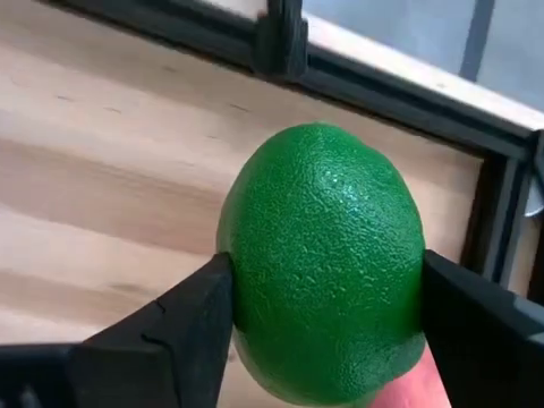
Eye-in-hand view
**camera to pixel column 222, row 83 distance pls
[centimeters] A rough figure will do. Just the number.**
19

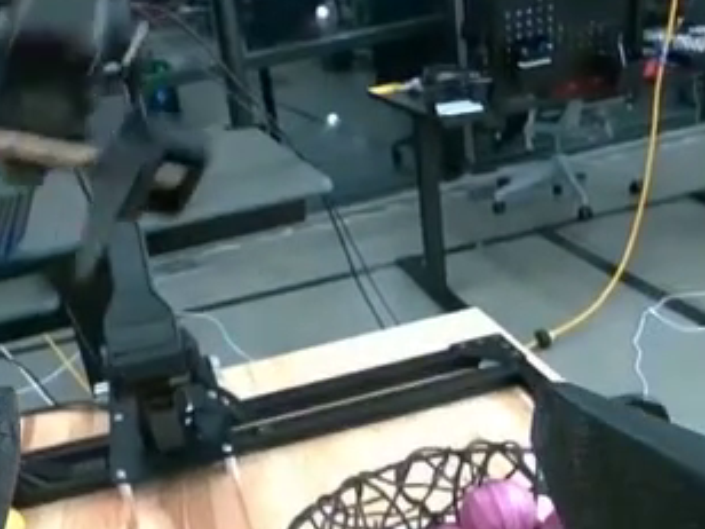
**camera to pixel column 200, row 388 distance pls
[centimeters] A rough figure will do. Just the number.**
76

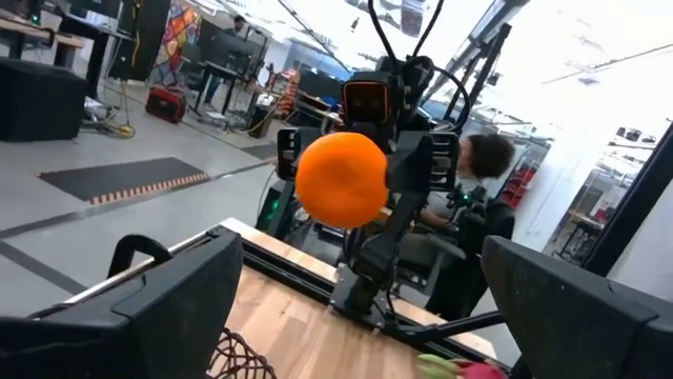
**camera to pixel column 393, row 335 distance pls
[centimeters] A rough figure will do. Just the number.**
72

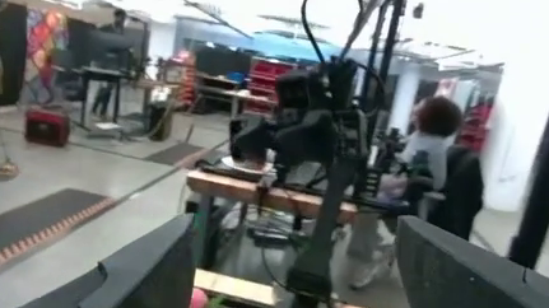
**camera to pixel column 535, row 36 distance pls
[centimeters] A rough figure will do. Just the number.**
475

